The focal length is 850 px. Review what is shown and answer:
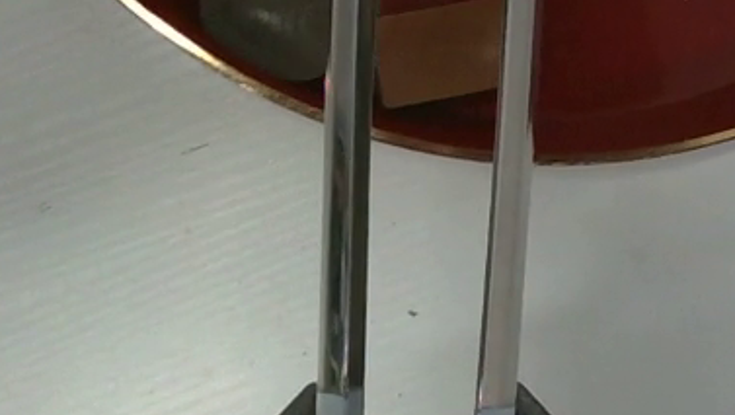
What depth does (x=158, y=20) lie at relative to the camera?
19.8cm

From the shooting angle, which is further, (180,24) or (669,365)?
(669,365)

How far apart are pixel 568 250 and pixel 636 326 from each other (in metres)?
0.029

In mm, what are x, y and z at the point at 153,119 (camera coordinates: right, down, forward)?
(-55, -22, 228)

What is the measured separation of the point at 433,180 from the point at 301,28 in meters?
0.053

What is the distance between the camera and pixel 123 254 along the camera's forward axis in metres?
0.231

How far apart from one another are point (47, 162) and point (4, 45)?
1.21 inches

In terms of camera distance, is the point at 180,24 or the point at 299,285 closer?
the point at 180,24

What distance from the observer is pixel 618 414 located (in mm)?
232

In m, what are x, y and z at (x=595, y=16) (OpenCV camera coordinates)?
(0.059, -0.048, 0.218)

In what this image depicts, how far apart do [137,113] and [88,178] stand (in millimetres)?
22

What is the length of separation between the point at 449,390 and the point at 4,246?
12.6cm

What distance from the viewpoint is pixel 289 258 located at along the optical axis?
230 millimetres

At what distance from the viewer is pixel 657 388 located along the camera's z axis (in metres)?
0.231

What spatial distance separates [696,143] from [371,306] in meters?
0.094

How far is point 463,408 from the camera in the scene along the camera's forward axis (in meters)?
0.233

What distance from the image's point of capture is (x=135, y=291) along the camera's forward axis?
0.762 feet

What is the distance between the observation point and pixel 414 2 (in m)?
0.218

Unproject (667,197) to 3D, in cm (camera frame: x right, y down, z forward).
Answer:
(8.2, -0.3, 22.6)

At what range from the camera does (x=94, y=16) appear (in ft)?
0.740
